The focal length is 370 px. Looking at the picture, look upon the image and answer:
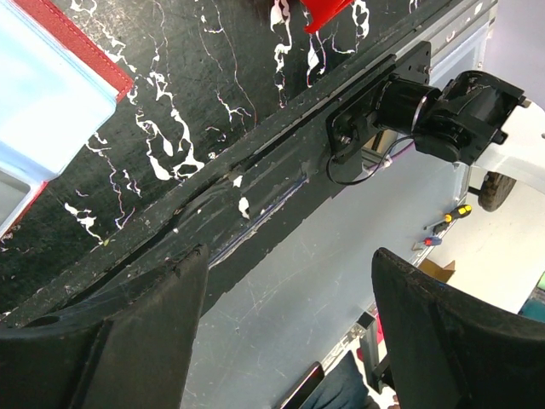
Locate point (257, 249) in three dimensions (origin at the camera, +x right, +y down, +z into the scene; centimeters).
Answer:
(-1.6, 5.1, 41.8)

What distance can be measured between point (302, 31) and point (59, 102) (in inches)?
8.23

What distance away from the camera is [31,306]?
271mm

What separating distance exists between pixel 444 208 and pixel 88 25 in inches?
31.46

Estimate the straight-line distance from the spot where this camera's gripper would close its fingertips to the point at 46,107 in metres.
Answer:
0.168

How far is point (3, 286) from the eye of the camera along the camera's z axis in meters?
0.252

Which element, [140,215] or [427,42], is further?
[427,42]

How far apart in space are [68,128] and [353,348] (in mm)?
764

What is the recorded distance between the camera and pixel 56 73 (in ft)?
0.701

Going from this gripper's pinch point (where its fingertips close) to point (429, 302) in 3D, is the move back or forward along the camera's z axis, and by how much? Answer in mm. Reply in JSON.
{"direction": "back", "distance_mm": 64}

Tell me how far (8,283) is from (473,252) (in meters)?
2.939

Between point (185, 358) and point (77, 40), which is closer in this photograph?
point (185, 358)

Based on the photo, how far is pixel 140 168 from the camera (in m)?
0.281

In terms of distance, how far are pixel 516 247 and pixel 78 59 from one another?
9.991ft

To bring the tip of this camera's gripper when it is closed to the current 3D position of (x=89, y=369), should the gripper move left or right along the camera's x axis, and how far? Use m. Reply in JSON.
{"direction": "left", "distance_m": 0.039}

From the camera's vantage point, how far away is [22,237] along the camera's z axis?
247 millimetres

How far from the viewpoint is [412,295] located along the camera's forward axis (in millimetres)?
97

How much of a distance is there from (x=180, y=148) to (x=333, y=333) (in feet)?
1.723

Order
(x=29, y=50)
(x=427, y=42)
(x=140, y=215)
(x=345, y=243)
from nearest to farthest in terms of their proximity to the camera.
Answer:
(x=29, y=50)
(x=140, y=215)
(x=427, y=42)
(x=345, y=243)

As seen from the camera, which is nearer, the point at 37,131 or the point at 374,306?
the point at 37,131

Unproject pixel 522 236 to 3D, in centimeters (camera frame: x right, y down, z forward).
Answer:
(185.5, 23.7, 259.9)

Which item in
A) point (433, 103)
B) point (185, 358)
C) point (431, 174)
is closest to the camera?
point (185, 358)

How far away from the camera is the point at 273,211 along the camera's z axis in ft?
1.340

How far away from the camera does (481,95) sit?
34.8cm

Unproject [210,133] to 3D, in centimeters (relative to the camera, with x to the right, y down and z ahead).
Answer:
(-5.1, -5.9, 31.0)

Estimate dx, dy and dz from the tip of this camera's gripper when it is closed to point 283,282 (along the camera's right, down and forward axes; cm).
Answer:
(1.0, 8.5, 34.1)

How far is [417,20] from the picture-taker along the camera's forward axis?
44.1cm
